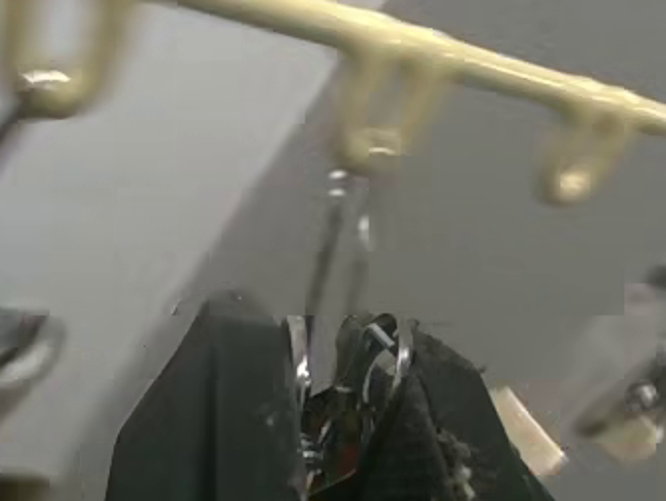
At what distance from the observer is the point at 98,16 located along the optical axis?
0.10 m

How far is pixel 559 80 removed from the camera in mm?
142

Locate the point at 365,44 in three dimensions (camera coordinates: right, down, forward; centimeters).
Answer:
(0.4, -3.0, 11.7)

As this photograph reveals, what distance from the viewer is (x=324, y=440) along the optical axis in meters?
0.09

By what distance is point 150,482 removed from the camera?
0.214 feet

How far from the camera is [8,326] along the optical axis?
0.12 m

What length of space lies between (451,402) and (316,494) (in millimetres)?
22

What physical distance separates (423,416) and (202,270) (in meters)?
0.98

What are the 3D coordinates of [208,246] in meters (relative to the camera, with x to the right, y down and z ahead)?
(-0.165, -0.006, 1.012)

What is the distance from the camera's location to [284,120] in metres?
0.98

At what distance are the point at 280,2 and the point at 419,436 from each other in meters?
0.07

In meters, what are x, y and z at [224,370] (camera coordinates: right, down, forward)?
(-0.011, 0.012, 0.075)

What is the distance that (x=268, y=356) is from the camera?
79 mm

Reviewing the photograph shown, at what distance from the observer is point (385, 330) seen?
8.7cm

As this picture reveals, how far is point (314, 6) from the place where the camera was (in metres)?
0.11
